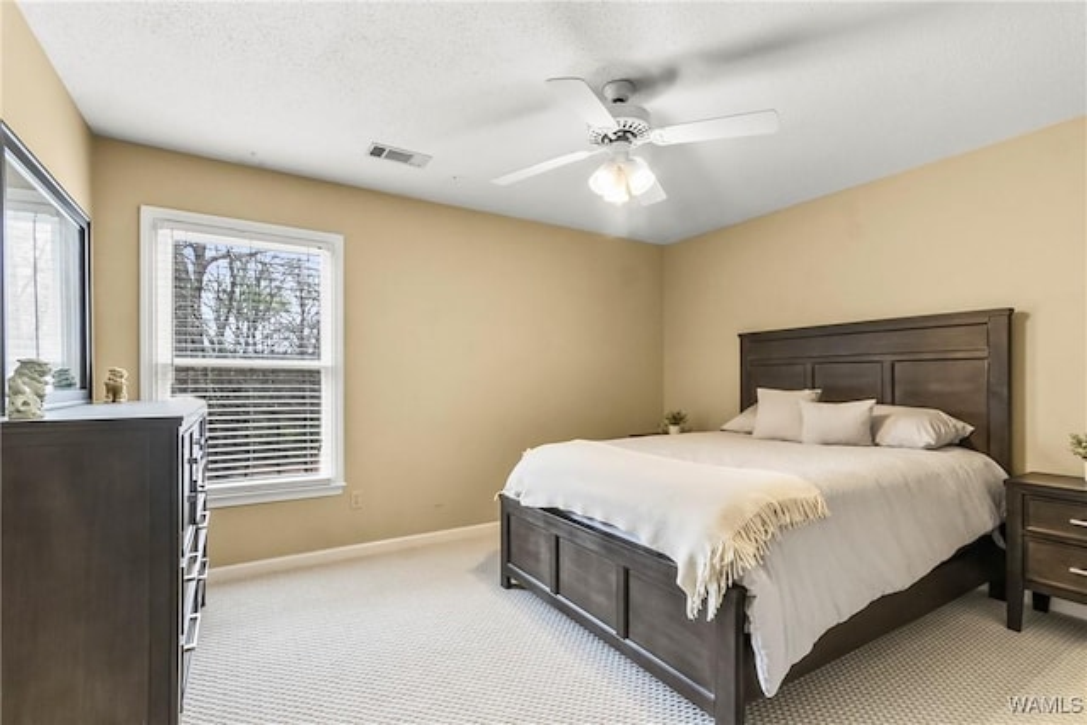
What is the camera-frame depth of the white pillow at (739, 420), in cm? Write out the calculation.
Opposite edges: (721, 431), (757, 405)
Actual size across the line of sight ≈ 33.7 cm
Size in the image = sqrt((757 - 721)^2 + (431 - 405)^2) = 44 px
Focal length ≈ 540 px
Distance from the camera = focal length * actual size / size in the image = 540 * 33.7 / 44 = 413.6 cm
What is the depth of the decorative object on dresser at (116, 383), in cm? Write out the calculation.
Opposite edges: (116, 367), (116, 403)
Actual size across the line of sight ≈ 16.5 cm
Size in the image = 403 - 367 = 36 px
Distance from the camera = focal length * actual size / size in the image = 540 * 16.5 / 36 = 247.5 cm
